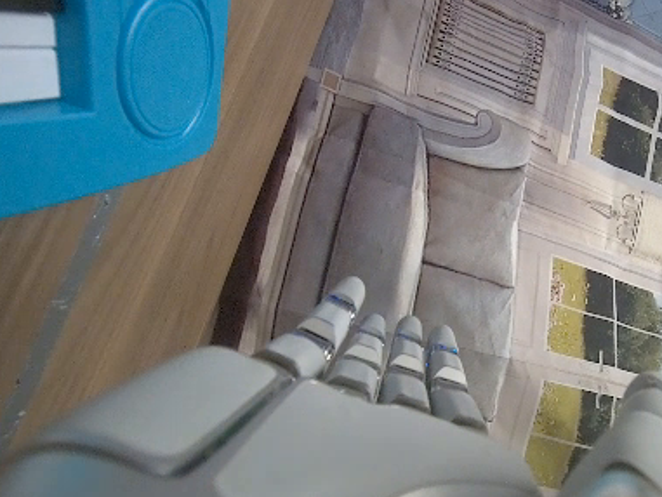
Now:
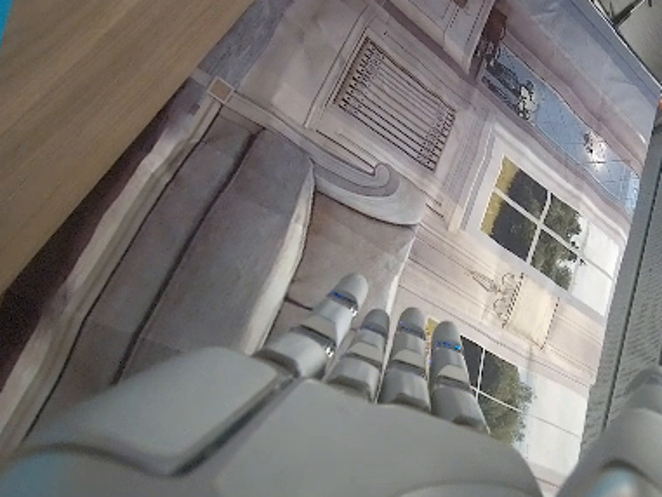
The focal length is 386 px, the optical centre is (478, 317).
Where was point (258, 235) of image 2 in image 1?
[388, 208]
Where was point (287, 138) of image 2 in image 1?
[394, 109]
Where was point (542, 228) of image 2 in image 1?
[658, 136]
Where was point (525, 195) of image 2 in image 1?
[633, 104]
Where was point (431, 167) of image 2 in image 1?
[530, 101]
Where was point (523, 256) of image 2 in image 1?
[641, 172]
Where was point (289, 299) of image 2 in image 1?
[426, 262]
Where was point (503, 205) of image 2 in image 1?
[610, 122]
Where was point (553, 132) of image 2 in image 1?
[654, 24]
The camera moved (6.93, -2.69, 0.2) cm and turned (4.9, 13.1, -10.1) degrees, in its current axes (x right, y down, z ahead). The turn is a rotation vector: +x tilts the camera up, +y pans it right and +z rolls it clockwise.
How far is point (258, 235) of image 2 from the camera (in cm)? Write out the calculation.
Match in image 1: (388, 208)
Lens distortion: small, but non-square pixels can throw off triangulation
Depth ≈ 52.1 cm
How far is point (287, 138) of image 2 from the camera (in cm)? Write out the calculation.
Match in image 1: (394, 109)
Lens distortion: small, but non-square pixels can throw off triangulation
Depth ≈ 56.0 cm
